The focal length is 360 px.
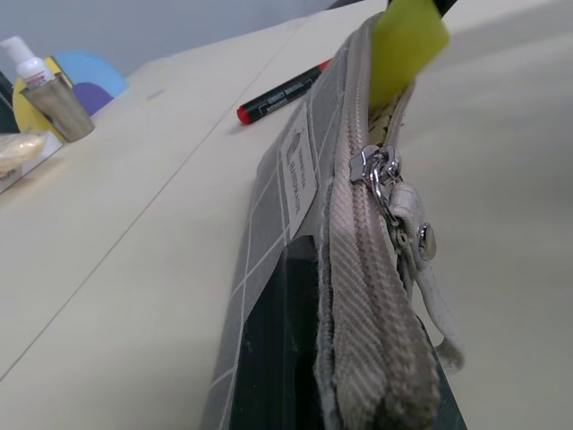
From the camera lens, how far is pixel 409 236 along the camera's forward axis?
0.245 ft

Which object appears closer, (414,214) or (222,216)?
(414,214)

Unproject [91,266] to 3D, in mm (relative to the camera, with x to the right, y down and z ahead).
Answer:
(-140, 36, 251)

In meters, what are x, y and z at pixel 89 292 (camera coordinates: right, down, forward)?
(-0.129, 0.050, 0.229)

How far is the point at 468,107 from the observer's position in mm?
230

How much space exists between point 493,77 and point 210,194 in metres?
0.219

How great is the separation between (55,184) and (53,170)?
4.9cm

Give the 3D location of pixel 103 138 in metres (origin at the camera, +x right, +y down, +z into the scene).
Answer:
(-0.247, -0.105, 0.473)

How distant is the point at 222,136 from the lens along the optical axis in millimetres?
344

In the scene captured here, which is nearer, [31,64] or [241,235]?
[241,235]

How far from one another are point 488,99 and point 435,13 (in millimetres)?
117

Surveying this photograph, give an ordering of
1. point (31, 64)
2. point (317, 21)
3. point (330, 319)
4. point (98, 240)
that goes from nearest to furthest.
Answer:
point (330, 319) < point (98, 240) < point (31, 64) < point (317, 21)

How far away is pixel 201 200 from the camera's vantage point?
0.879ft

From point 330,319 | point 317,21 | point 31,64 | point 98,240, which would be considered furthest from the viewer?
point 317,21

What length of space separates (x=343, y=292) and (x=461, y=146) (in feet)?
0.572

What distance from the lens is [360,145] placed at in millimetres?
88

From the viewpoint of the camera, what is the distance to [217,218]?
0.790 ft

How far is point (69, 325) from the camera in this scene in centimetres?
21.0

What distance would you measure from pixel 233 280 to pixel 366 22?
136mm

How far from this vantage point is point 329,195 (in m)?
0.080

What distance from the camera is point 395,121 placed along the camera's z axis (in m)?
0.119

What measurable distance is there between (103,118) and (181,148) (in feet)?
0.892
